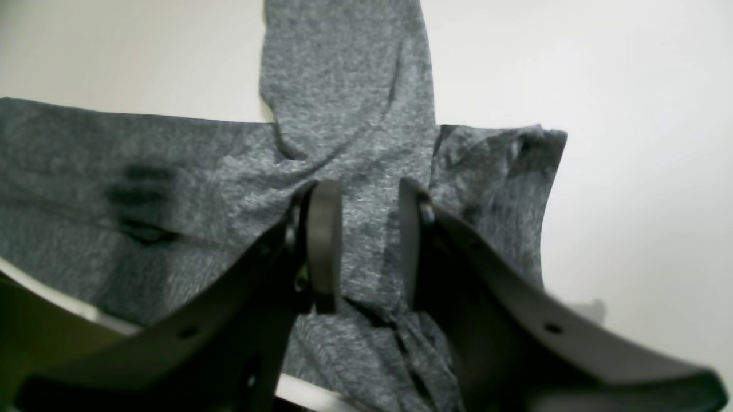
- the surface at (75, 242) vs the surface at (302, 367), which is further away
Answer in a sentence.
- The surface at (75, 242) is the more distant one.
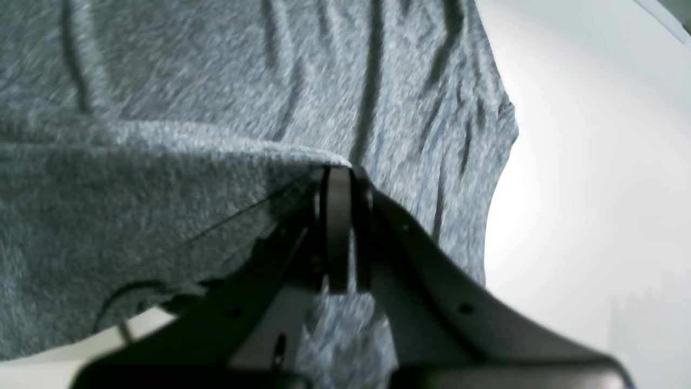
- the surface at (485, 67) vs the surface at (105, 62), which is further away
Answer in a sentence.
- The surface at (485, 67) is the more distant one.
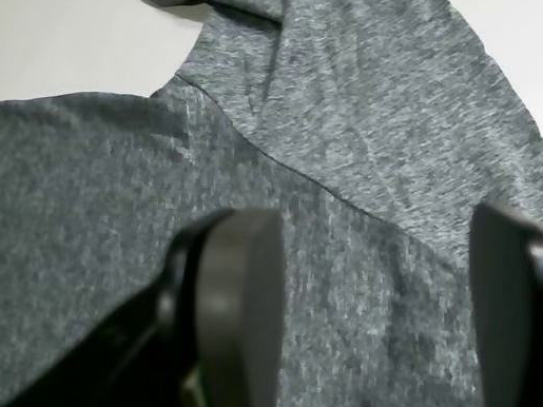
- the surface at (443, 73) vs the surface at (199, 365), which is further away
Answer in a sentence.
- The surface at (443, 73) is the more distant one.
